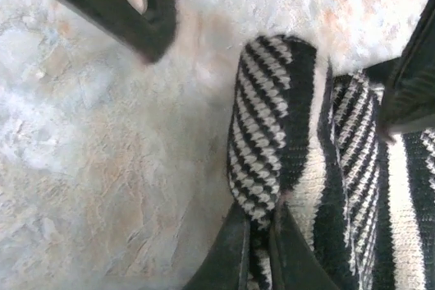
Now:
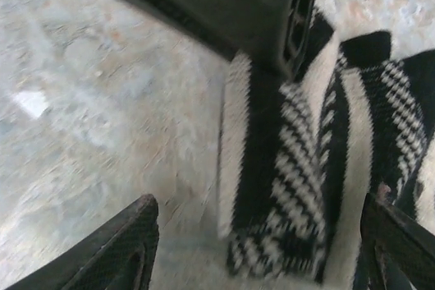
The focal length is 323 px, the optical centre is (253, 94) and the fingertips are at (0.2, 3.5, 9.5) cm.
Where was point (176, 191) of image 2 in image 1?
[143, 222]
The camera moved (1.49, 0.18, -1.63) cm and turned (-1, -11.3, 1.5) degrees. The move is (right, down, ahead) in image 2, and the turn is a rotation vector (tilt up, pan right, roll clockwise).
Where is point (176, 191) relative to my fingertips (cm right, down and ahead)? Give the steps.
Match in image 1: (143, 222)
Lens distortion: small
Without the rotation = (143, 222) rotated by (1, 11.3, -1.5) degrees = (214, 212)
Disparity in x = 214 - 176 = 38 px
Pixels from centre = 214 - 253 = -39 px
Depth = (focal length * move right - pixels from centre * move ahead) / disparity = (323 * 1.49 - (-39) * (-1.63)) / 38 = (481.27 - 63.57) / 38 = 417.7 / 38 = 11.0 cm
Right of the camera = (x - centre x) * depth / focal length = (176 - 253) * 11.0 / 323 = -2.6 cm
Down from the camera = (y - centre y) * depth / focal length = (191 - 94) * 11.0 / 323 = 3.3 cm
Offset = (right, down, depth) - fingertips = (-2.6, 3.3, 11.0) - (0.2, 3.5, 9.5) = (-2.8, -0.2, 1.5) cm
Between the fingers? maybe
